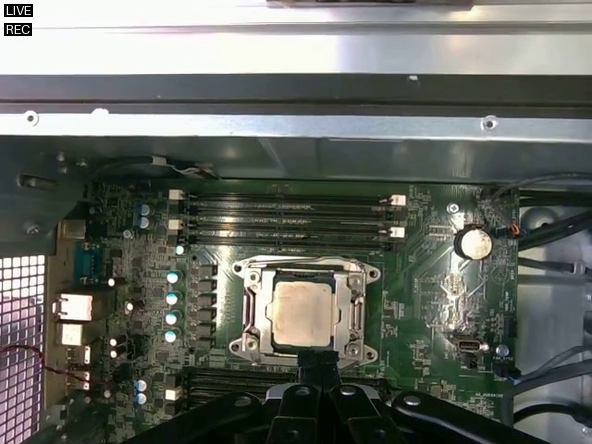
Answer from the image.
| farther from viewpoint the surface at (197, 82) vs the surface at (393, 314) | surface at (393, 314) |
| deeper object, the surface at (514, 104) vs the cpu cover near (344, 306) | cpu cover near (344, 306) |
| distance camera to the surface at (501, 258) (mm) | 246 |
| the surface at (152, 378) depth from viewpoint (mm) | 263 |
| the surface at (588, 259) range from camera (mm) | 255 |
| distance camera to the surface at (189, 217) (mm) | 253 |
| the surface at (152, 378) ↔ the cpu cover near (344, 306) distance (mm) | 148 |
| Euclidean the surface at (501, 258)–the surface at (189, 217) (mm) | 214 |
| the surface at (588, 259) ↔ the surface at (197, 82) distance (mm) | 286 |
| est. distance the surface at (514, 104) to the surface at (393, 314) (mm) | 176 |
